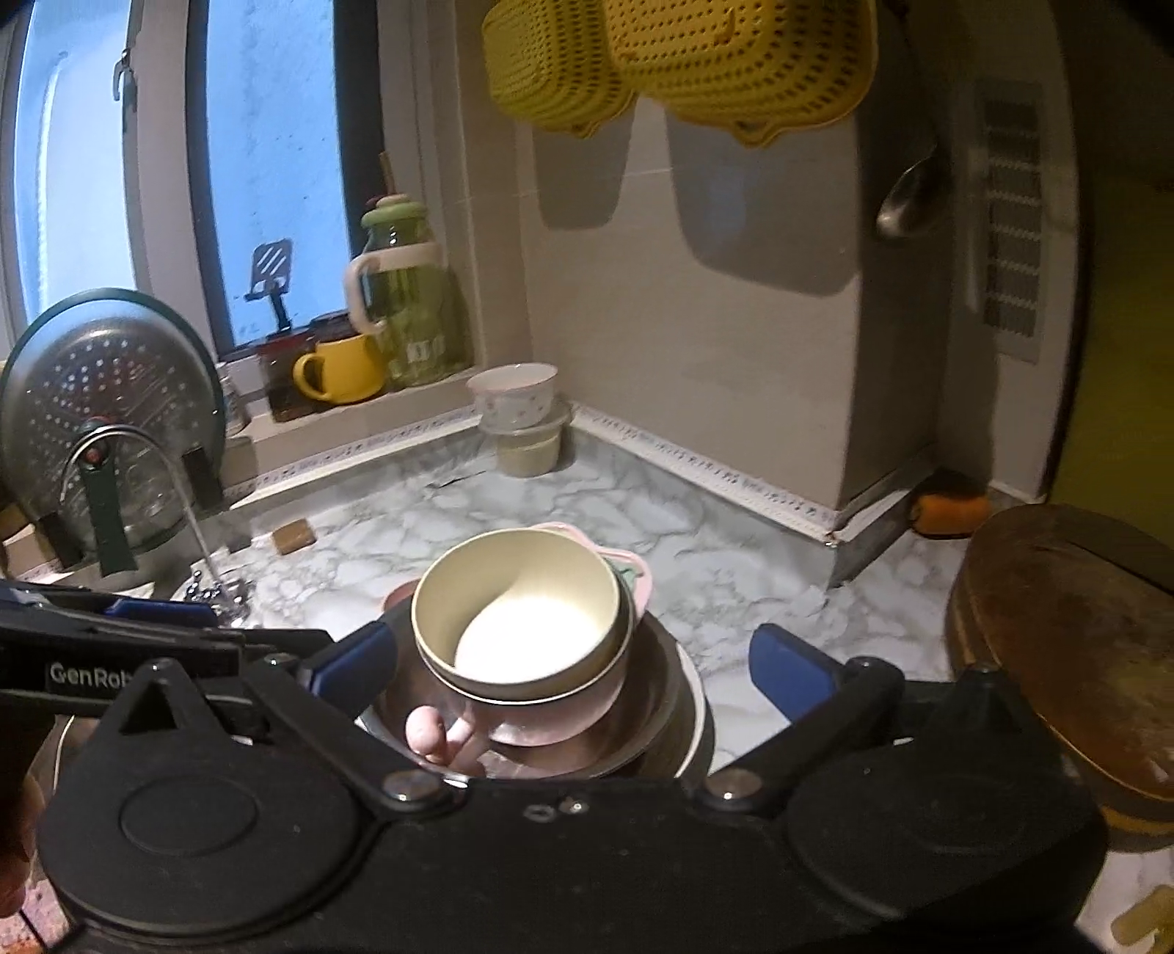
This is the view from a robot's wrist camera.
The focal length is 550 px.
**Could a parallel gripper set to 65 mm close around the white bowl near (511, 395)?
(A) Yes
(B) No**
(B) No

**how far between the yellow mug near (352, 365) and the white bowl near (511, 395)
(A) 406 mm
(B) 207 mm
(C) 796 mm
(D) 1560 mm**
(B) 207 mm

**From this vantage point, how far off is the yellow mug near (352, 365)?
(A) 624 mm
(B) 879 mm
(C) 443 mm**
(A) 624 mm

